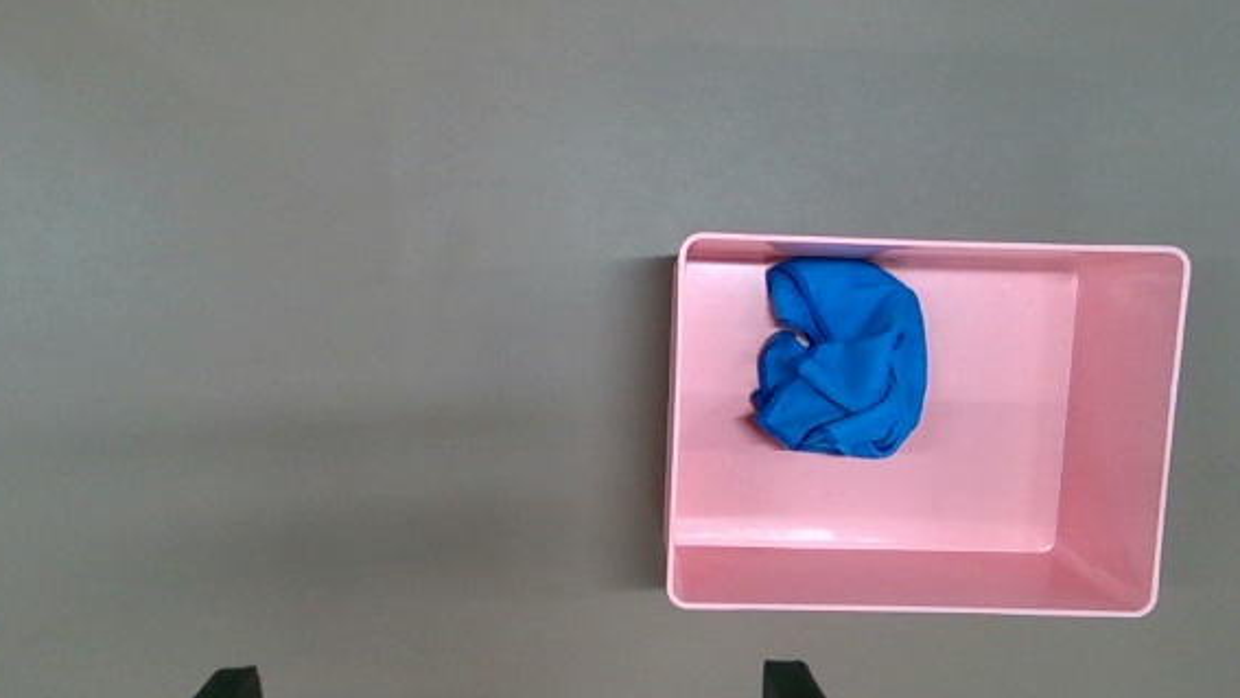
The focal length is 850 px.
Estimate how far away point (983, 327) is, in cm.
63.4
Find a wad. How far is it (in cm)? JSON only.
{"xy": [843, 357], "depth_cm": 60.3}
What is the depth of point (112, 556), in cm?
66.0
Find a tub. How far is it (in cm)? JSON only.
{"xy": [1147, 436], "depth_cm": 56.5}
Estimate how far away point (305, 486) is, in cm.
65.2
